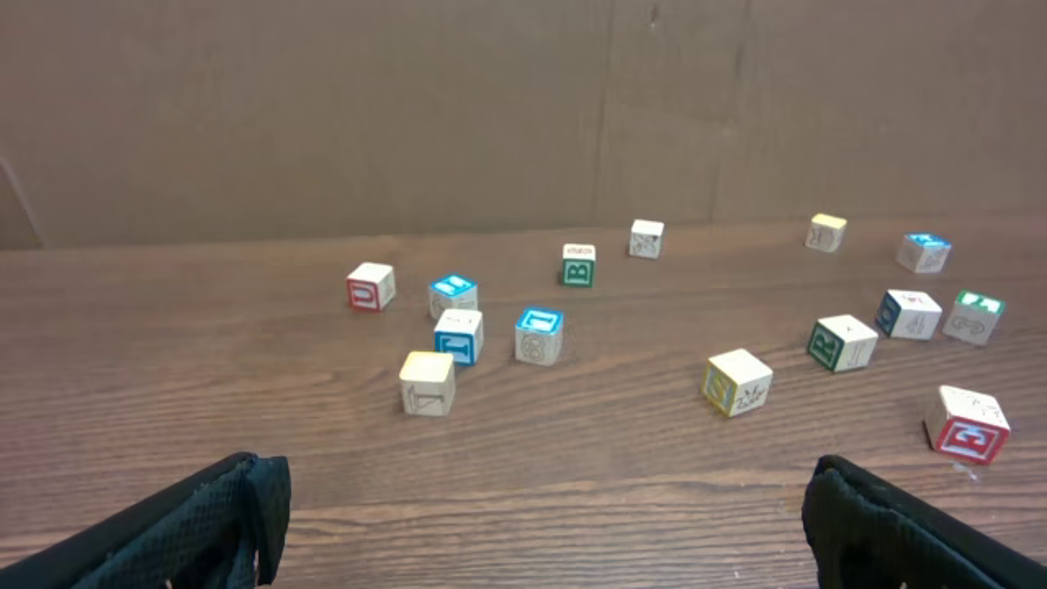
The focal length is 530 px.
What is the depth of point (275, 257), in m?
0.566
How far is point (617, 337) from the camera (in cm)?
43.4
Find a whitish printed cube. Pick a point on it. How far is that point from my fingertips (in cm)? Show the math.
Where the fingertips would meet: pixel (519, 483), depth ≈ 9.5 cm
Whitish printed cube: pixel (969, 431), depth ≈ 31.4 cm
Forward = object depth - fingertip depth = 31.4 - 9.5 = 21.9 cm
Right of the fingertips ≈ 26.7 cm
Down from the fingertips ≈ 4.7 cm
Straight-line distance = √(forward² + right² + down²) = √(21.9² + 26.7² + 4.7²) = 34.9 cm
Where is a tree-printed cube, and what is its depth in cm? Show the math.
Location: (841, 344)
Edge pixels: (831, 370), (852, 318)
Size in the image = √((852 - 831)² + (370 - 318)²) = 56 px
True size ≈ 4.3 cm
Depth = focal length × true size / size in the image = 530 × 4.3 / 56 = 40.7 cm
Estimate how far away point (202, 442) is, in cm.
32.8
